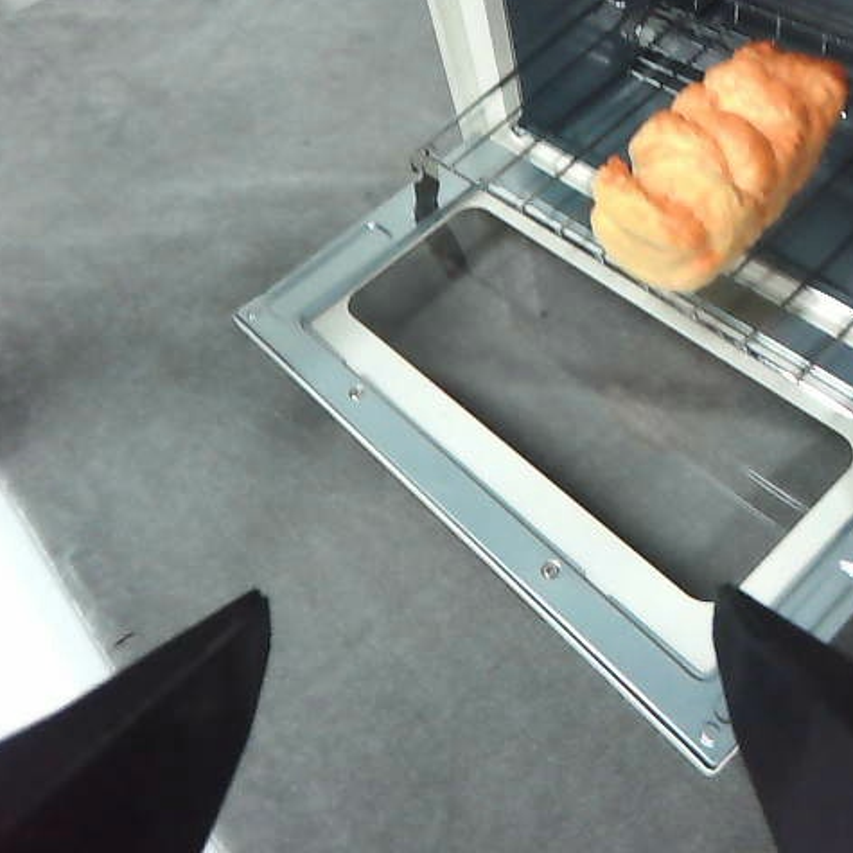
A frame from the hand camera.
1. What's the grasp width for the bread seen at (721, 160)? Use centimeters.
5.4
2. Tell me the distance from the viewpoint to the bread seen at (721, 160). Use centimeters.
27.9
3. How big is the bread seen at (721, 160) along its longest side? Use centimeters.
10.4
